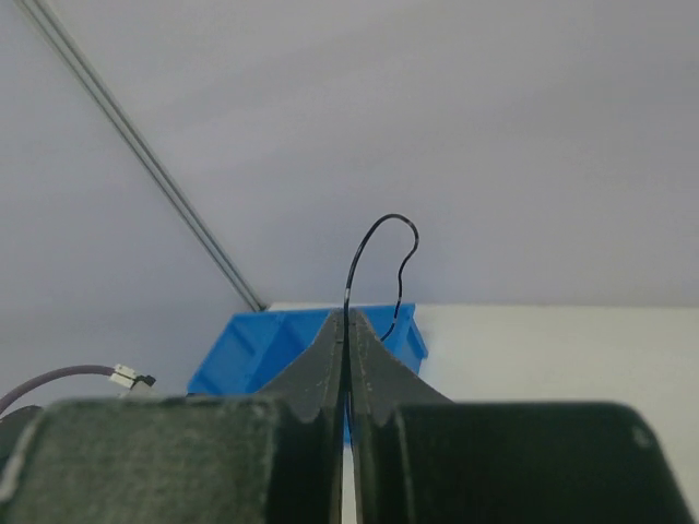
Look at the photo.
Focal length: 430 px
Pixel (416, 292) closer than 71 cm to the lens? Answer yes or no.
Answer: No.
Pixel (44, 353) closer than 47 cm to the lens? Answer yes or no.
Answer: No.
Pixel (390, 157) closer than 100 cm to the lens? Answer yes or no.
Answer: Yes.
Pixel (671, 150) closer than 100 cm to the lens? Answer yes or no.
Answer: Yes.
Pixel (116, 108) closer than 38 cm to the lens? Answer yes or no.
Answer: No.
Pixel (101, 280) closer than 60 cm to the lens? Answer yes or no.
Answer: No.
